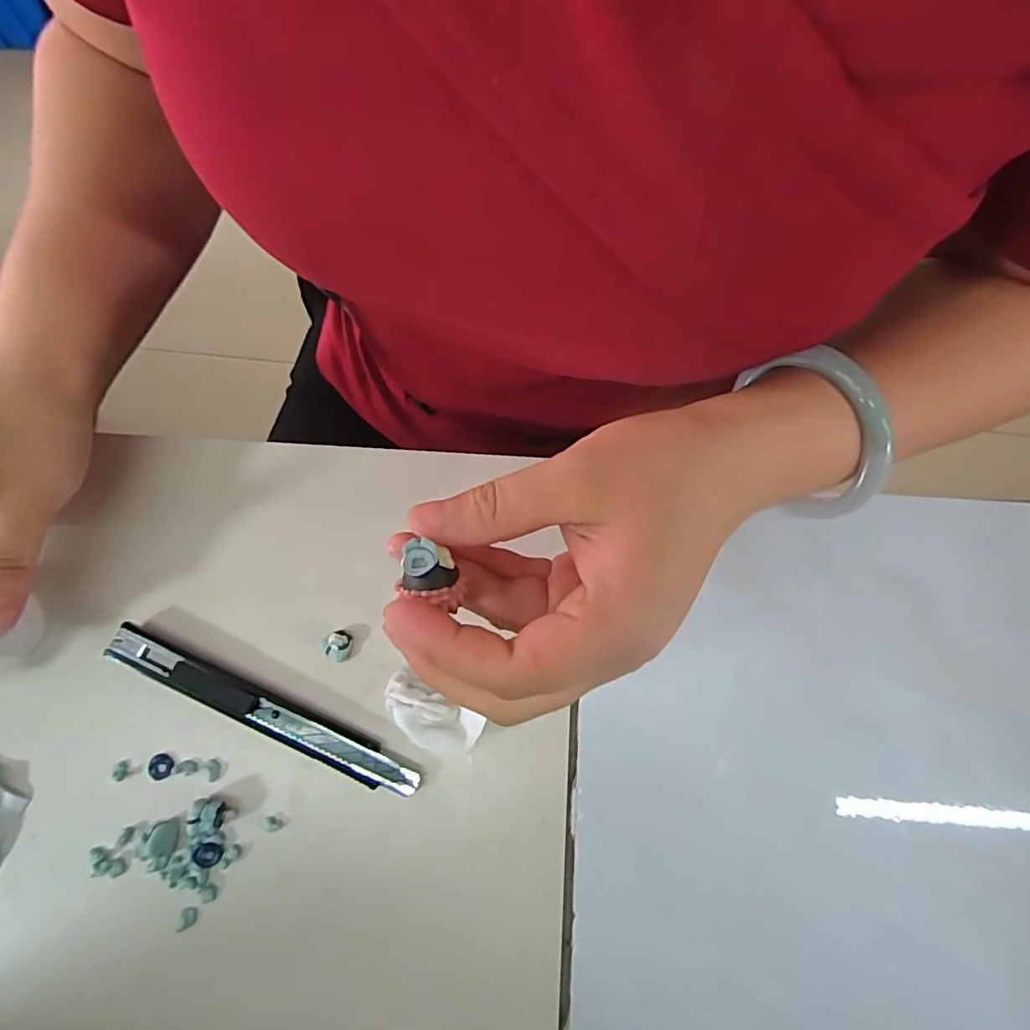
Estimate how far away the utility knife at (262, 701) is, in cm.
22.2
